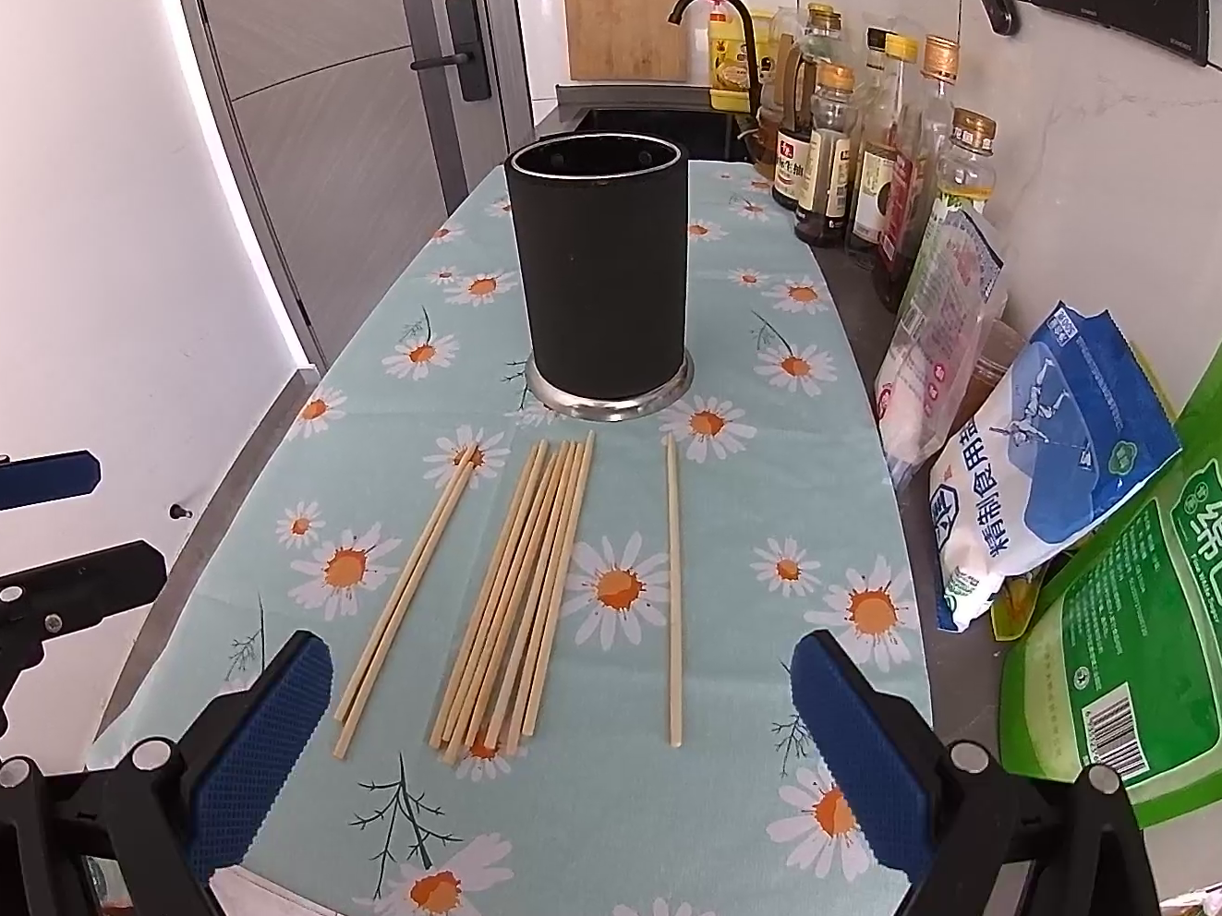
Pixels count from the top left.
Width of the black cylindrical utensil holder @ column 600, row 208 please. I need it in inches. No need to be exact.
4 inches, roughly.
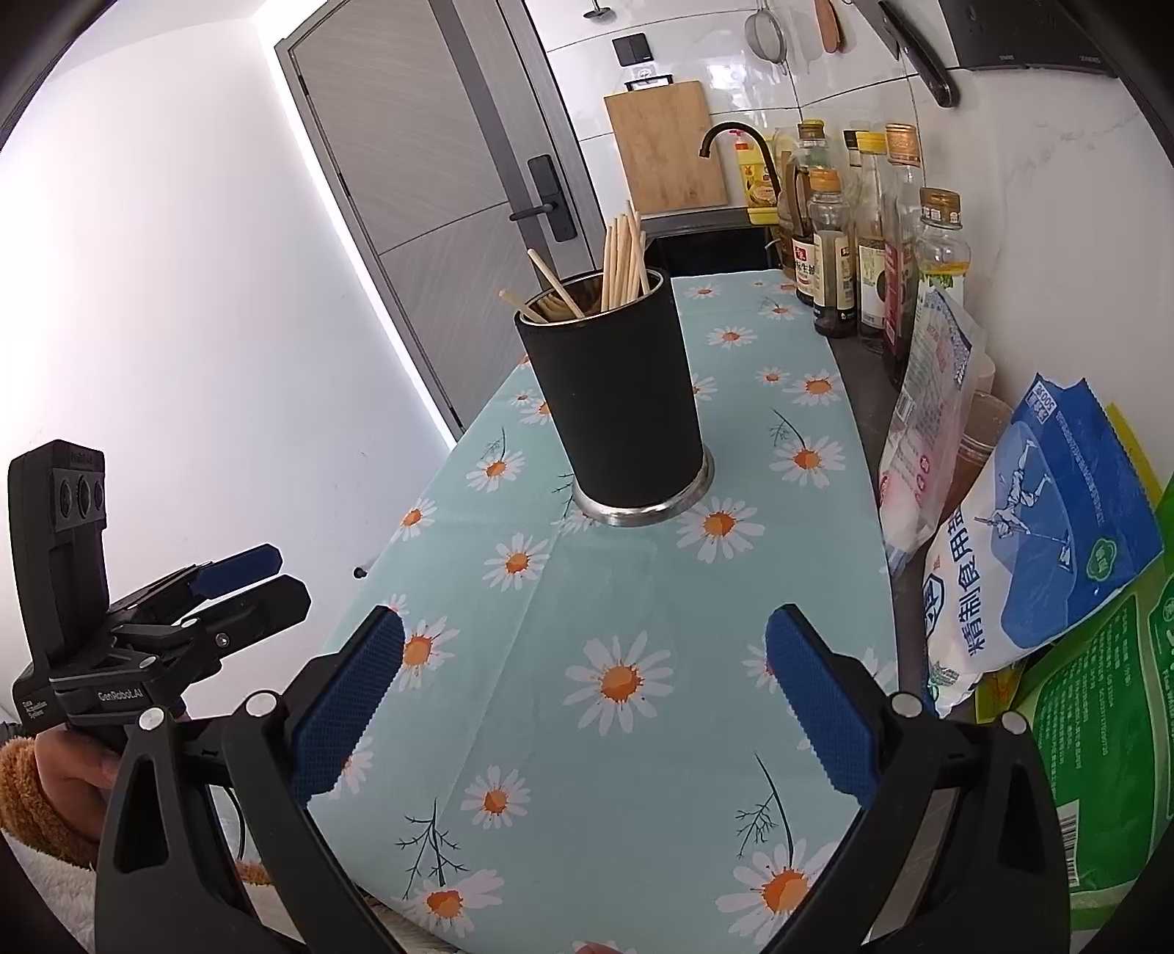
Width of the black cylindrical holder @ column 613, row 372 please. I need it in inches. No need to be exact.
4 inches, roughly.
